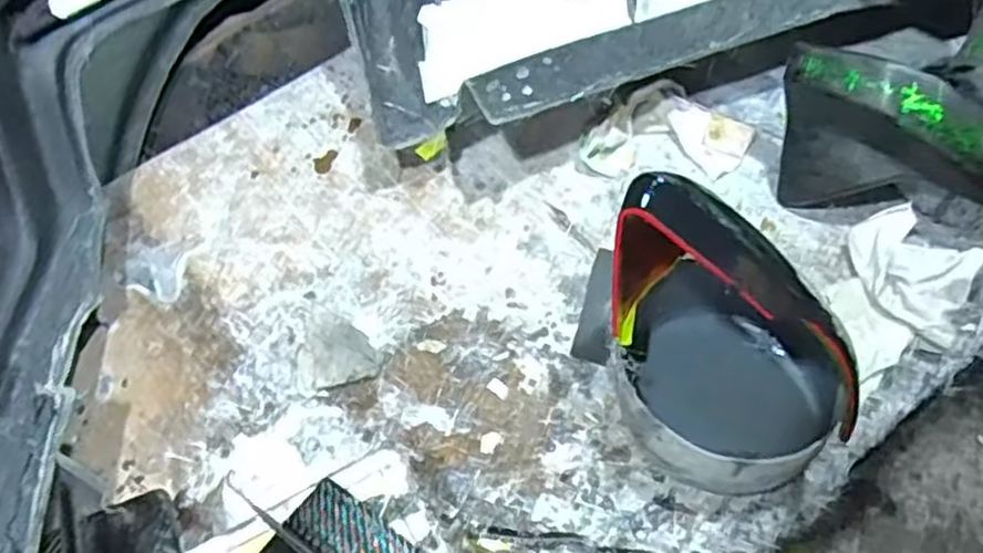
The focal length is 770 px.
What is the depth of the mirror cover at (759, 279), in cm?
53.9
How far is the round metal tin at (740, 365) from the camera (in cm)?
64.4
